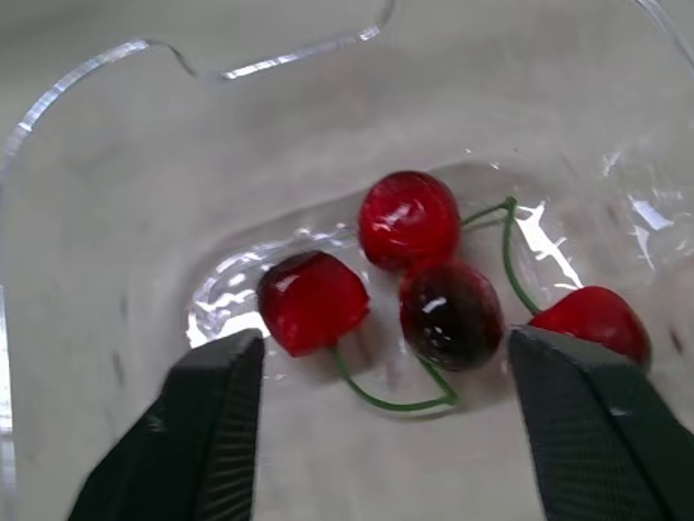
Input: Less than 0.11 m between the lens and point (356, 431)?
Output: No.
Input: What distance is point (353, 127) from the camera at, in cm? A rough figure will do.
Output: About 21 cm from the camera.
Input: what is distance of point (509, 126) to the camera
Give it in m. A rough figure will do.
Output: It's 0.20 m away.
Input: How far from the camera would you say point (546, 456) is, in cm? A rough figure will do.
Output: Looks like 9 cm.
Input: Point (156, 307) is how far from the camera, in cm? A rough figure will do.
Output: Roughly 19 cm.
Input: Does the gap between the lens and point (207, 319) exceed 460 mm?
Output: No.
